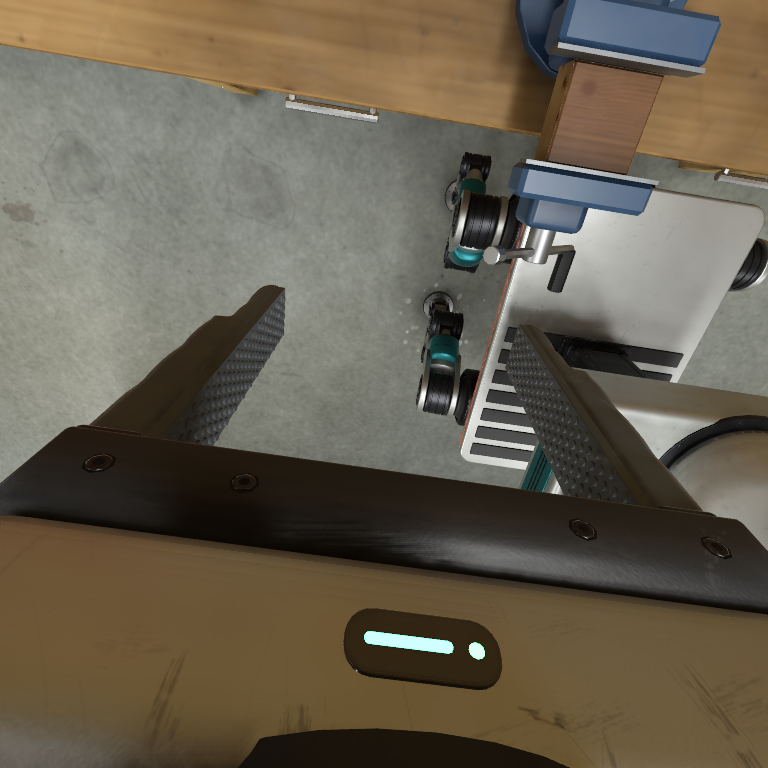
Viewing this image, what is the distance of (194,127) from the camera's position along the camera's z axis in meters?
1.22

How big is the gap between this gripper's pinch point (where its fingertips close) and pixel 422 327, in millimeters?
1301

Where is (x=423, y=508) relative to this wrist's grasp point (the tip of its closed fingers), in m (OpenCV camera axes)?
(-0.001, 0.048, -0.133)

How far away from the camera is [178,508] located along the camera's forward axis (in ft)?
0.21

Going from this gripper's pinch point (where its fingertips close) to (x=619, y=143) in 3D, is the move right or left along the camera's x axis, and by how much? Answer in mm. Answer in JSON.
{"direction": "right", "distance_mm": 184}

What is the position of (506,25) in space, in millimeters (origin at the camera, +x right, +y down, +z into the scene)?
(116, -339, 406)

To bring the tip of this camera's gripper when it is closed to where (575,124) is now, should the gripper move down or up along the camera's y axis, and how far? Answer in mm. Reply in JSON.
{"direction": "up", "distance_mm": 182}

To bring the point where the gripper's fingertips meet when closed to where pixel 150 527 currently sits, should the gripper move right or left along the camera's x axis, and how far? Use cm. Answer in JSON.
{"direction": "left", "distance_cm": 4.2}

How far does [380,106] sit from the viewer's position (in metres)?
0.44

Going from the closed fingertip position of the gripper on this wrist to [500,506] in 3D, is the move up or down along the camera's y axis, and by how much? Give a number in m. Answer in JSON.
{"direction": "down", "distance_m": 0.048}

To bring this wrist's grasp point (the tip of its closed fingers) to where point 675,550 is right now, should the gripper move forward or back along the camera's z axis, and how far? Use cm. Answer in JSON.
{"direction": "back", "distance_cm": 13.3}

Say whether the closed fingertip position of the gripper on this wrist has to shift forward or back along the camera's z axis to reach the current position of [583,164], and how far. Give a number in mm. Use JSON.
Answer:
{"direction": "forward", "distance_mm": 152}

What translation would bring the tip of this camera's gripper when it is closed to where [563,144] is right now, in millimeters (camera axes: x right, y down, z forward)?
(140, -170, 145)

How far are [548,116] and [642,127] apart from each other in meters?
0.07

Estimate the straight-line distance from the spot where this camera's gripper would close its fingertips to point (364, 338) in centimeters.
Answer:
132.1

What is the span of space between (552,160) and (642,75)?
0.08 meters

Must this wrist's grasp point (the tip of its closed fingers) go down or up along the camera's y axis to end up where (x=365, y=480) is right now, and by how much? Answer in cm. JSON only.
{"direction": "down", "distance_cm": 4.4}

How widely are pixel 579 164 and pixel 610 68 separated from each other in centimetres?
6.6

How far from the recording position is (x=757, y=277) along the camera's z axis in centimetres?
75.1

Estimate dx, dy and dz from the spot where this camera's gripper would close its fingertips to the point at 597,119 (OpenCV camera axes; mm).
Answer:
(163, -185, 136)
